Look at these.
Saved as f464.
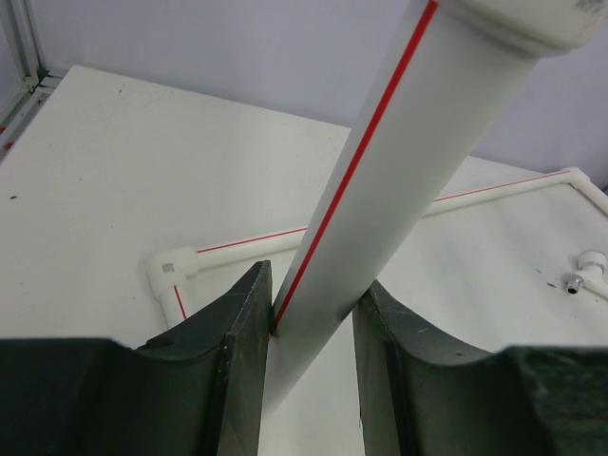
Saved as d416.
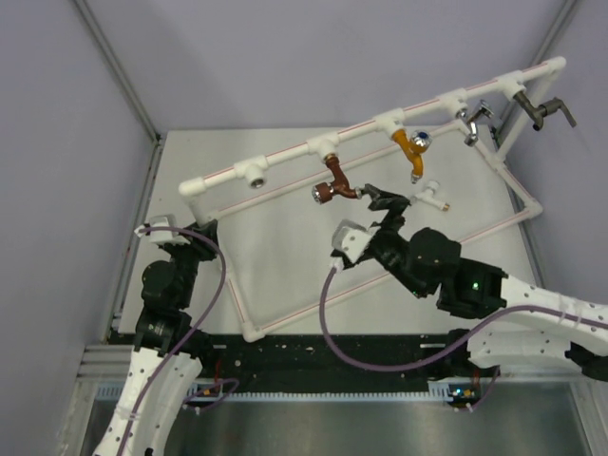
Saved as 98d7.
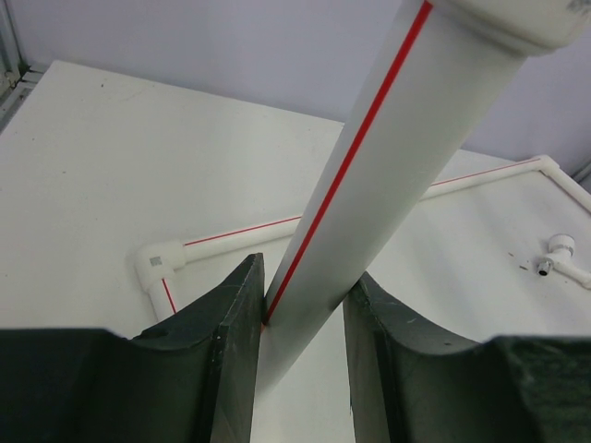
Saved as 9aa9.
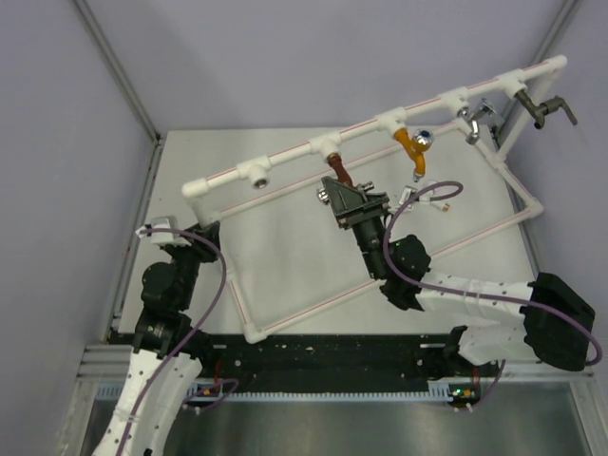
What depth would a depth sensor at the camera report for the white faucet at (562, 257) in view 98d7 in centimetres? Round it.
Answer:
60 centimetres
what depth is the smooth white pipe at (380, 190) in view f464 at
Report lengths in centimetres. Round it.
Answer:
8 centimetres
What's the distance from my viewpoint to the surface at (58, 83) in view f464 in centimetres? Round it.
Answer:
56 centimetres
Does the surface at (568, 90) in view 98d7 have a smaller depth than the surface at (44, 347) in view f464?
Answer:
No
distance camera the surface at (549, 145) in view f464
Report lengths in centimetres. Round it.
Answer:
79 centimetres
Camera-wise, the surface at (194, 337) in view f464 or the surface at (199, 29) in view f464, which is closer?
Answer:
The surface at (194, 337) in view f464
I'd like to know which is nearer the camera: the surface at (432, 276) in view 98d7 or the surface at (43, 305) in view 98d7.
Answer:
The surface at (43, 305) in view 98d7
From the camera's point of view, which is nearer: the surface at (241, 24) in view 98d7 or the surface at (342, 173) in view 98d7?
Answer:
The surface at (342, 173) in view 98d7
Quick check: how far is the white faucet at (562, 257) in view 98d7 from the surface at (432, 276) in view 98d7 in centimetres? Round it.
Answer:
27 centimetres
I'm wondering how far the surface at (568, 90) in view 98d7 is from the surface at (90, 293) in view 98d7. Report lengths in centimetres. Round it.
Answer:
90 centimetres
